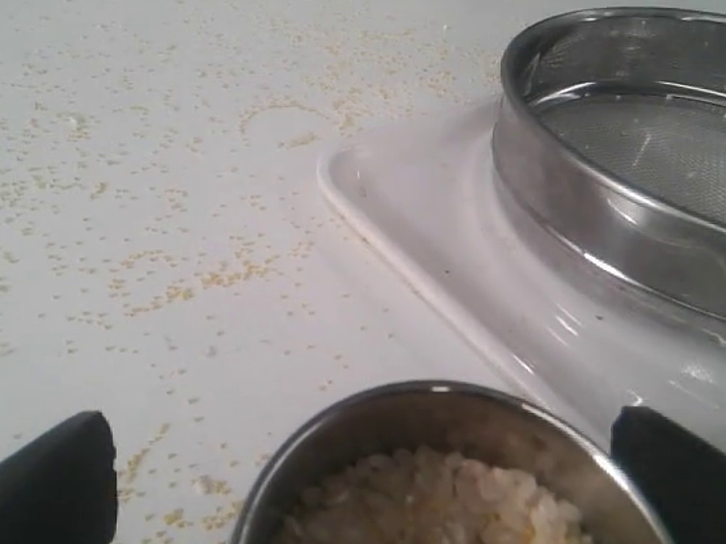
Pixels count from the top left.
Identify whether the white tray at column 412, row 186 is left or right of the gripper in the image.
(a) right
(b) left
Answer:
a
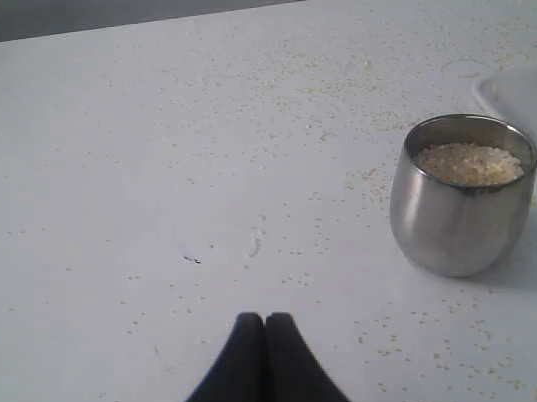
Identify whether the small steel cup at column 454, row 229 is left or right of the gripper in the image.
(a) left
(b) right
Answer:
b
